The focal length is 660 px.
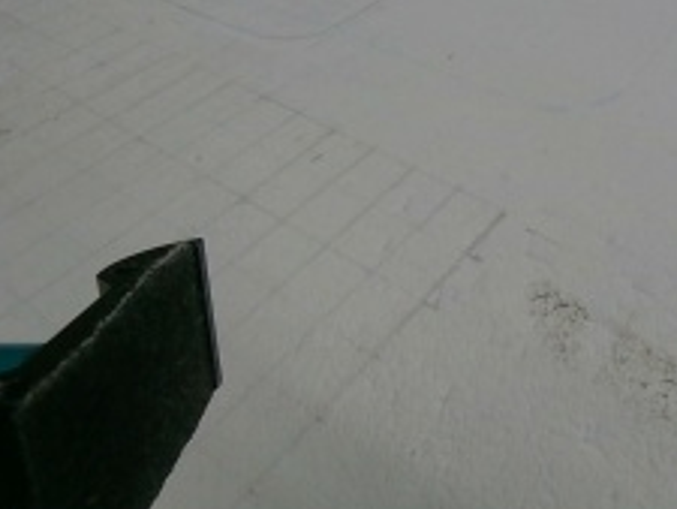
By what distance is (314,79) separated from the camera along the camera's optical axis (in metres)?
0.283

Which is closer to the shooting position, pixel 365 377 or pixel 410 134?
pixel 365 377

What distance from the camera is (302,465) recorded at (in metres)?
0.167

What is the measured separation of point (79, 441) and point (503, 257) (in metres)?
0.159

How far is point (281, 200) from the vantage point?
0.234 metres

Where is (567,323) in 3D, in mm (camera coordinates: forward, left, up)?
(186, -67, -20)

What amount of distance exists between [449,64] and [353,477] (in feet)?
0.620

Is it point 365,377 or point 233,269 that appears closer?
point 365,377

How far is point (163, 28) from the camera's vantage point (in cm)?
32.4

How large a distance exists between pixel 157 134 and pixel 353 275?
10.9cm

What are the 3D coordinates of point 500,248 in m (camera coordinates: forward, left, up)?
(0.208, -0.053, 0.002)

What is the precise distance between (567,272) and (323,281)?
0.076 meters

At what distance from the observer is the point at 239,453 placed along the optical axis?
0.171 meters

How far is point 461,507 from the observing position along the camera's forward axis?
0.155 meters

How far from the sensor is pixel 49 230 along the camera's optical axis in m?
0.235

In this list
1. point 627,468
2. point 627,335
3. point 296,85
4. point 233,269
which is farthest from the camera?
point 296,85

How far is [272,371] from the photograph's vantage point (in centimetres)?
18.7

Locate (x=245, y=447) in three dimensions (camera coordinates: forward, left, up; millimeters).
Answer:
(173, 23, -49)

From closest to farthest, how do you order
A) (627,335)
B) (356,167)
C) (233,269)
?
(627,335), (233,269), (356,167)

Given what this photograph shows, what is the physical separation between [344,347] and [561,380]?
61 mm

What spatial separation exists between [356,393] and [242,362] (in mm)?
34

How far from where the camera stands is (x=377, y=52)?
0.294 meters

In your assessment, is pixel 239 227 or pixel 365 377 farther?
pixel 239 227
